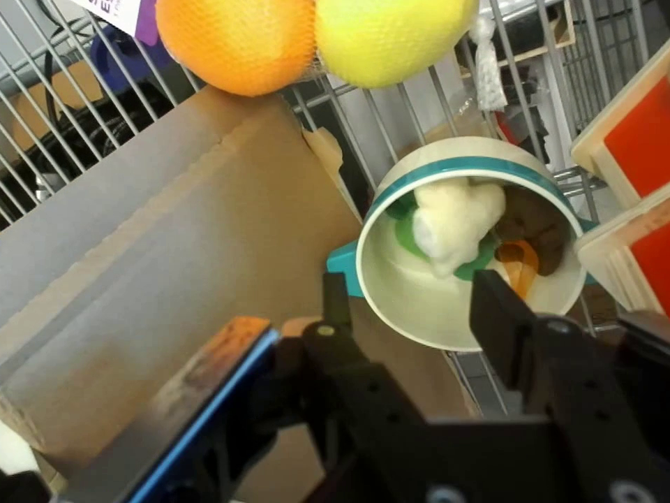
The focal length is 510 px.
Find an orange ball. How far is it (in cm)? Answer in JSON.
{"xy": [243, 40], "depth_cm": 24.8}
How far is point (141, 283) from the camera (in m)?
0.237
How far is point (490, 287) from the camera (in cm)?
15.7
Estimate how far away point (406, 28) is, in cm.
23.1
